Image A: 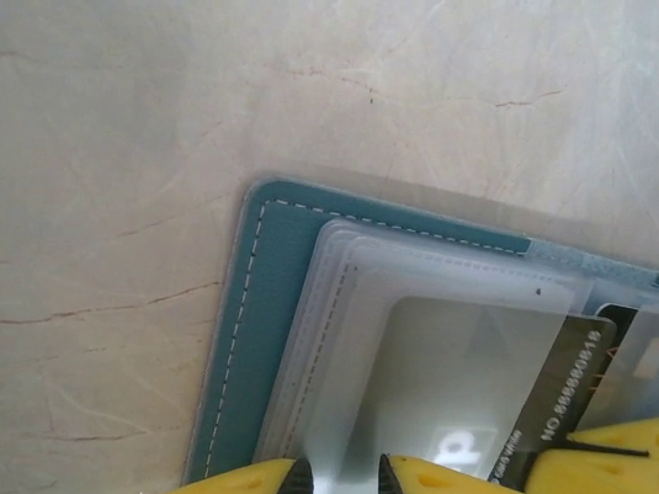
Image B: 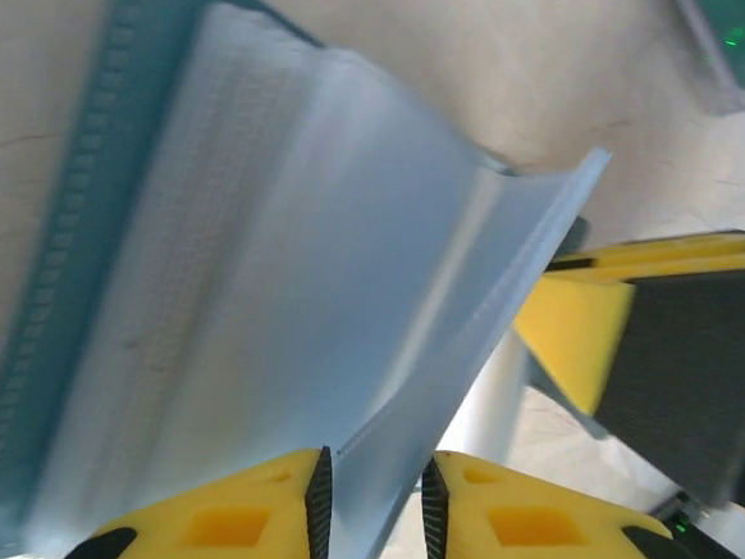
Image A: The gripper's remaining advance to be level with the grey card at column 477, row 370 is 1.3 cm.
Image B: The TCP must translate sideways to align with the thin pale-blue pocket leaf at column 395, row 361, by 0.5 cm to the right.
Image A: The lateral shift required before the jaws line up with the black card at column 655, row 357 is 8.5 cm to the right.
